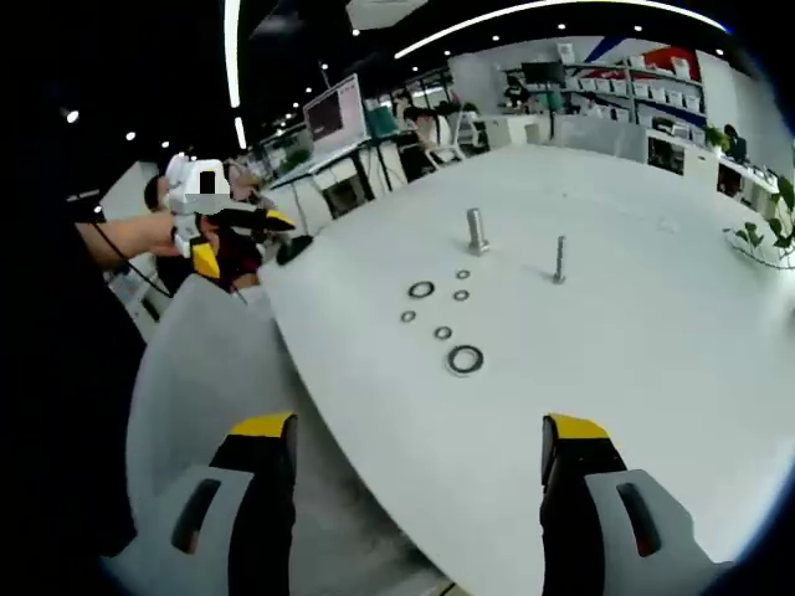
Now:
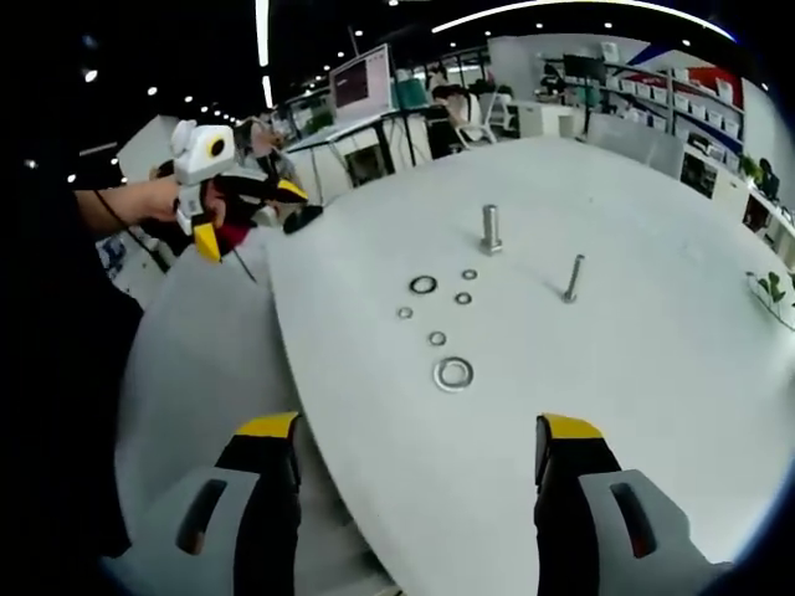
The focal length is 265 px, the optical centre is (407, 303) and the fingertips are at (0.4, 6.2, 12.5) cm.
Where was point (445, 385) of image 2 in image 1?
[457, 371]
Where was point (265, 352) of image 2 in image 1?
[274, 370]
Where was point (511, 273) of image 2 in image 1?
[501, 268]
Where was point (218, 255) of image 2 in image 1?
[218, 272]
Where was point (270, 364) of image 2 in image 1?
[281, 380]
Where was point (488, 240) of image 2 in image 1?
[476, 242]
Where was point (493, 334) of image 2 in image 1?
[494, 320]
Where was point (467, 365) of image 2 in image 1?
[476, 351]
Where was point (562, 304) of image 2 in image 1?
[552, 286]
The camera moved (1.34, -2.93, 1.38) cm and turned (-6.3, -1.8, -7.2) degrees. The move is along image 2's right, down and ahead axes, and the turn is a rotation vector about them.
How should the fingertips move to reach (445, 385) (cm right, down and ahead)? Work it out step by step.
Match in image 1: (457, 371)
Lens distortion: small
With the camera's turn undone = (457, 371) rotated by (6.3, 1.8, 7.2) degrees = (457, 347)
Disparity in y = 347 − 385 = -38 px
Pixels from centre = 347 − 303 = 44 px
Depth = (focal length × move down − pixels from centre × move ahead) / disparity = (265 × (-2.93) − 44 × 1.38) / (-38) = (-776.45 − 60.72) / (-38) = -837.17 / (-38) = 22.0 cm
Right of the camera ≈ 3.3 cm
Down from the camera ≈ 7.1 cm
From the fingertips = (right, down, depth) − fingertips = (3.3, 7.1, 22.0) − (0.4, 6.2, 12.5) = (2.9, 0.9, 9.5) cm
Is that point where the fingertips would close? no
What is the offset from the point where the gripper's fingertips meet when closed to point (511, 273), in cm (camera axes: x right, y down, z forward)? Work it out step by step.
Match in image 1: (501, 268)
Lens distortion: small
With the camera's turn undone = (501, 268) rotated by (6.3, 1.8, 7.2) degrees = (518, 250)
Disparity in y = 250 − 273 = -23 px
Pixels from centre = 250 − 303 = -53 px
Depth = (focal length × move down − pixels from centre × move ahead) / disparity = (265 × (-2.93) − (-53) × 1.38) / (-23) = (-776.45 − (-73.14)) / (-23) = -703.31 / (-23) = 30.6 cm
Right of the camera ≈ 12.8 cm
Down from the camera ≈ -3.7 cm
From the fingertips = (right, down, depth) − fingertips = (12.8, -3.7, 30.6) − (0.4, 6.2, 12.5) = (12.4, -9.9, 18.1) cm
Is that point where the fingertips would close? no
